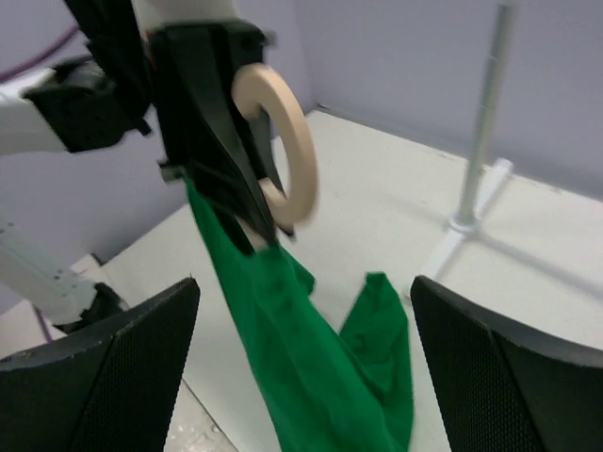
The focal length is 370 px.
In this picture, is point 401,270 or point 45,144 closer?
point 45,144

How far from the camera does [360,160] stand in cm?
87.6

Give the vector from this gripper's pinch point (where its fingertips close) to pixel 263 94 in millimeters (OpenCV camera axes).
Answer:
(-18, -77, 11)

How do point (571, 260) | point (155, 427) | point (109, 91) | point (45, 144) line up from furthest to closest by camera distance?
point (571, 260) → point (45, 144) → point (109, 91) → point (155, 427)

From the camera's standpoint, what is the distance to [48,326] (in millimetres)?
720

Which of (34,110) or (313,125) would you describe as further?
(313,125)

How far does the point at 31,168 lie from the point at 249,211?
699 millimetres

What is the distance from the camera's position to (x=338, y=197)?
80.6cm

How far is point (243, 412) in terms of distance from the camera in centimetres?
53.8

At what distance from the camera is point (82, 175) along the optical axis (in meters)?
0.76

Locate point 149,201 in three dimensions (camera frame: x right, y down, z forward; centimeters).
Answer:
(-38.3, -7.2, 88.6)

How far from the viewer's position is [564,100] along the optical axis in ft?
2.06

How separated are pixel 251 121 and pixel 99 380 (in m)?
0.15

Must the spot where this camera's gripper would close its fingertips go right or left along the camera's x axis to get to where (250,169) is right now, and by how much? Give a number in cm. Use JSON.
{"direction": "left", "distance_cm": 3.0}

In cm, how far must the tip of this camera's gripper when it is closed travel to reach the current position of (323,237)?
58.8

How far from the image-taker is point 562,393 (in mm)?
60

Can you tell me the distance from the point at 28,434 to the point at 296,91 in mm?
1096

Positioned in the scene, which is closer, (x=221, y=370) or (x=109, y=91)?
(x=109, y=91)

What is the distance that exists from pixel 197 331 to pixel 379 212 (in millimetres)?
414

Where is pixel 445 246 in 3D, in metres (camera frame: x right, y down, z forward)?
(0.234, 0.025, 0.636)

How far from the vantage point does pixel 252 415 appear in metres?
0.53

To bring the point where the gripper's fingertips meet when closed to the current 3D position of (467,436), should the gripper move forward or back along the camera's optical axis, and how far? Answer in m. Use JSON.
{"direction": "back", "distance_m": 0.055}

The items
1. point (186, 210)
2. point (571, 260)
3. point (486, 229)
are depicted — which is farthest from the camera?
point (186, 210)

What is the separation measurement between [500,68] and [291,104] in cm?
40.2

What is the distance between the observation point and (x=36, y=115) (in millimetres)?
296

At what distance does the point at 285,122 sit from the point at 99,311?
1.743 ft

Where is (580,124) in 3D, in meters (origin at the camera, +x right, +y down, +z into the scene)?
(0.471, -0.185, 0.633)
